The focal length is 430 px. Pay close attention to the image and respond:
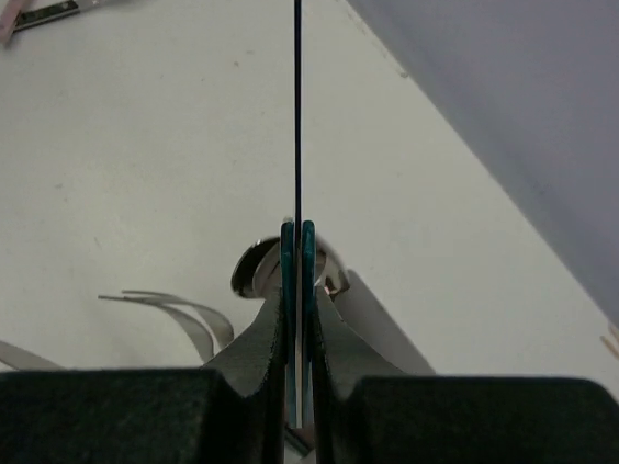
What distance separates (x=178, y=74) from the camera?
45.5 cm

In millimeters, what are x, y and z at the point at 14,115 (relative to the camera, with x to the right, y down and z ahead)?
(-265, -105, 382)

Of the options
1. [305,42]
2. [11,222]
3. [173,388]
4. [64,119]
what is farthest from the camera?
[305,42]

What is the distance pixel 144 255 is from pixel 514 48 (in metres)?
0.449

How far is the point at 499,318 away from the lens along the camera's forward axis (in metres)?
0.444

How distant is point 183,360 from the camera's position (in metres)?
0.338

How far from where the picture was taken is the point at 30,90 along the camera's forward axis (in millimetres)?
397

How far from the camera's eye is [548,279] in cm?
48.6

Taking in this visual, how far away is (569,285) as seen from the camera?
1.611 feet

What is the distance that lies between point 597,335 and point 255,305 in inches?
15.00

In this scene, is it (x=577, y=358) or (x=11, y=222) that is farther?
(x=577, y=358)

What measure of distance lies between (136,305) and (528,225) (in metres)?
0.437

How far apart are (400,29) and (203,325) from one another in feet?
1.548

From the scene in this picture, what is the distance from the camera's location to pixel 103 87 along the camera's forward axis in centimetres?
42.2

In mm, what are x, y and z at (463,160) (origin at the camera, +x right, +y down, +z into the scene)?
(187, -86, 525)

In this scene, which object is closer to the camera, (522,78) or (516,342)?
(516,342)

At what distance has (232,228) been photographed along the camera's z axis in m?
0.398

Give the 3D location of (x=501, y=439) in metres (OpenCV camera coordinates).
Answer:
(0.014, 0.015, 0.031)

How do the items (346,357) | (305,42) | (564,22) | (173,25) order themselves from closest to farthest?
(346,357) < (564,22) < (173,25) < (305,42)

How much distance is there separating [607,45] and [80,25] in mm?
526

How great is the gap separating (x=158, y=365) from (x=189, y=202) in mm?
147

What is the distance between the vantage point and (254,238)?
0.400 metres
